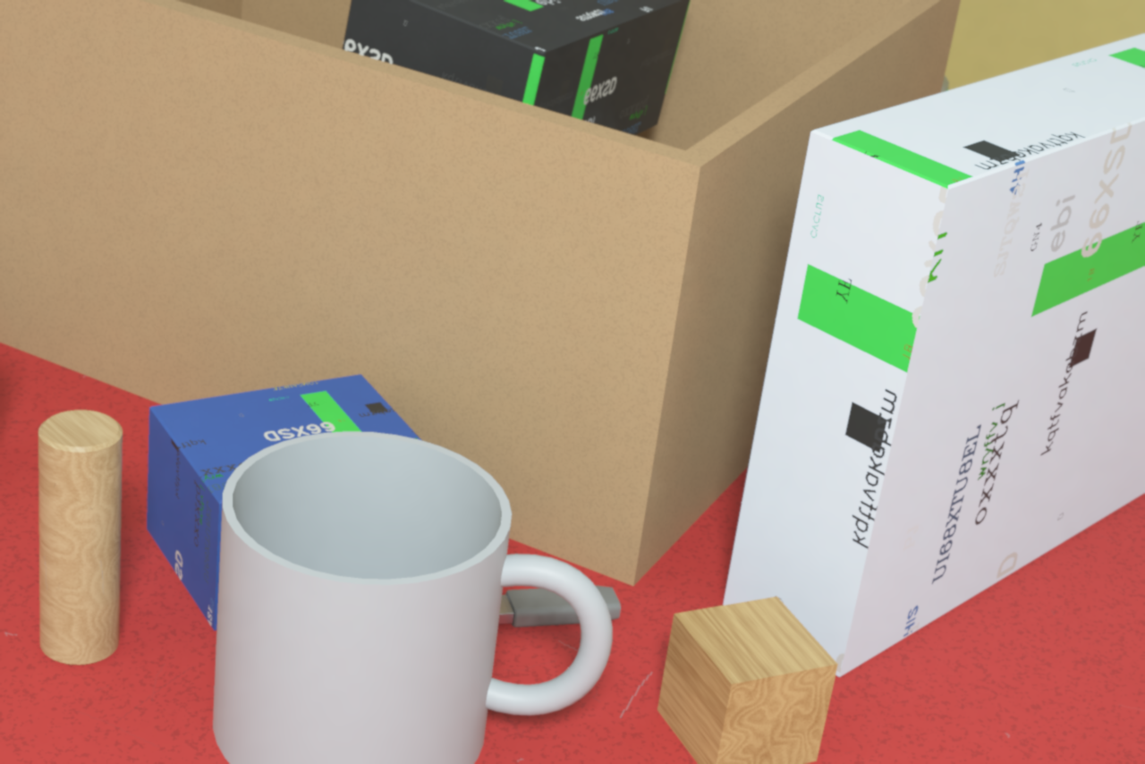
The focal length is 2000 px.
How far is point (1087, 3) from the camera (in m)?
1.24
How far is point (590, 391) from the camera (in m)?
0.73
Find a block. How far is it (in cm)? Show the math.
Pixel: (746, 684)
Edge pixels: (663, 680), (834, 680)
Size in the image = 834 - 663 = 171 px
Real size ~ 5.9 cm
Depth = focal length * real size / size in the image = 2000 * 5.9 / 171 = 69.0 cm
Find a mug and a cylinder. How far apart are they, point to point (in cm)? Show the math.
Mug: at (375, 637), depth ~ 59.0 cm
Cylinder: at (80, 536), depth ~ 64.3 cm
Gap in the image plane ~ 10.4 cm
Depth gap = 64.3 - 59.0 = 5.3 cm
Total distance = sqrt(gap in the image plane**2 + depth gap**2) = sqrt(10.4**2 + 5.3**2) = 11.7 cm
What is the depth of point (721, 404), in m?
0.78
